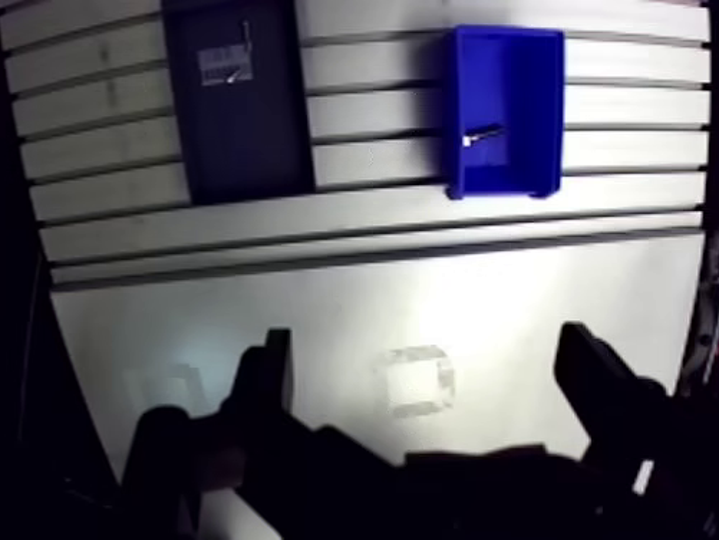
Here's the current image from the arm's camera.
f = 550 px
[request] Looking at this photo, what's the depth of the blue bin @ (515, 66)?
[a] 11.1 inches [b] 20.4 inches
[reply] [b]
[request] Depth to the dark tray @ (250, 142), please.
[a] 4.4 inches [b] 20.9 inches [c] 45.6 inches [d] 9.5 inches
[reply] [b]
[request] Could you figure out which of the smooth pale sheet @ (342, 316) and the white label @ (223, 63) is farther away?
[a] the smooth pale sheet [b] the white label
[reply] [a]
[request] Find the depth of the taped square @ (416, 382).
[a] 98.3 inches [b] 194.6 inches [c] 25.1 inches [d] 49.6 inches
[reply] [c]
